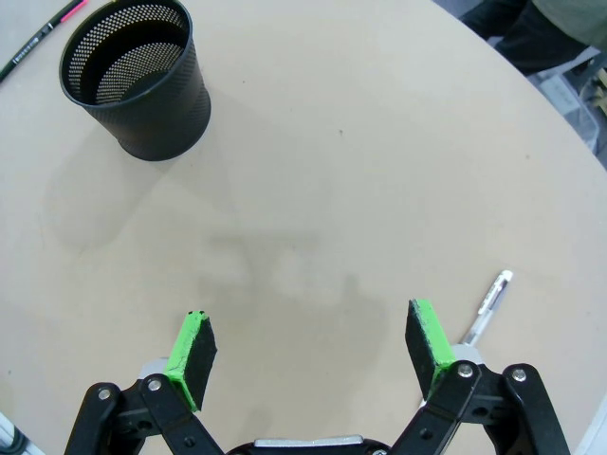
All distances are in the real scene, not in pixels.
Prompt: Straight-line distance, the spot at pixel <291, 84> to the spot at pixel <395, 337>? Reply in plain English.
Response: Somewhere around 21.6 cm.

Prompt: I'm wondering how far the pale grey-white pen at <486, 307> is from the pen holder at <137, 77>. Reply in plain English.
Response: Straight line: 34.6 cm.

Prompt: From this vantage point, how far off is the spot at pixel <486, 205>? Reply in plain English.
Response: Somewhere near 27.4 cm.

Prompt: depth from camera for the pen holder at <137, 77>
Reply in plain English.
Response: Roughly 23.2 cm.

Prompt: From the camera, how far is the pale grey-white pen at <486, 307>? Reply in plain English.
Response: It's 26.5 cm away.

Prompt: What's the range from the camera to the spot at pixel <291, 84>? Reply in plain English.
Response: Its depth is about 26.0 cm.

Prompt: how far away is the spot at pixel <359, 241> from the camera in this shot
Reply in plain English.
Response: I'd estimate 25.5 cm.

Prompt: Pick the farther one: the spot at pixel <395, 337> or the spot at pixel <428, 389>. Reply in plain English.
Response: The spot at pixel <395, 337>.

